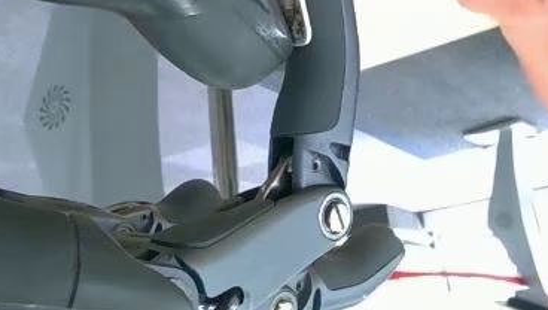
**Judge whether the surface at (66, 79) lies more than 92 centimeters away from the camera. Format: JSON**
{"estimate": true}

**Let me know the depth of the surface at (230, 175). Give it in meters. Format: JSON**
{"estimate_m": 1.641}

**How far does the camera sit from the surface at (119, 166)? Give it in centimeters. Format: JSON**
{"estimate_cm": 129.5}

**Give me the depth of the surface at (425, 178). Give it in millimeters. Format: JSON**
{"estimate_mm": 4456}

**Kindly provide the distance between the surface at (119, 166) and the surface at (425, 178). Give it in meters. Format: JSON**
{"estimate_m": 3.438}

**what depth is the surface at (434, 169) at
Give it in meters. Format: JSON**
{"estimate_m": 4.288}

